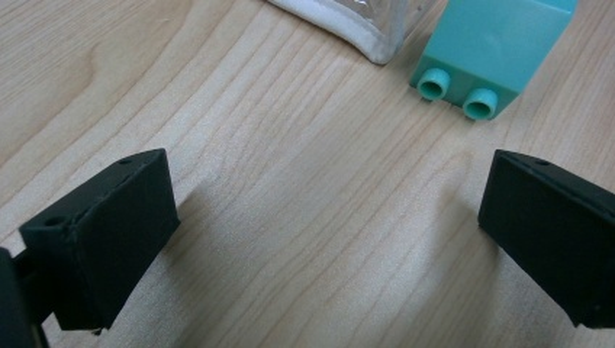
**is the teal block at x=492, y=50 closer than 0.04 m to the camera**
nope

**The point at x=73, y=83 closer than 0.06 m to the lens?**
nope

**How far away does the point at x=582, y=303 sit from the point where this was shot (meters)? Roughly is fine.**
0.06 m

**Work out which of the point at x=267, y=315 and the point at x=358, y=61 is closer to the camera.**
the point at x=267, y=315

**How far off is the point at x=579, y=173 from whoever took this picture (meters)? Roughly is fine.**
0.10 m

**Say the depth of the point at x=221, y=126. In meters, please. Roughly is fine.**
0.11 m

**From the camera's point of view, is the point at x=373, y=192 more than 0.2 m away?**
nope

**how far between the point at x=73, y=83 and the teal block at x=492, y=50
In meters, please. Roughly is fine.**
0.14 m

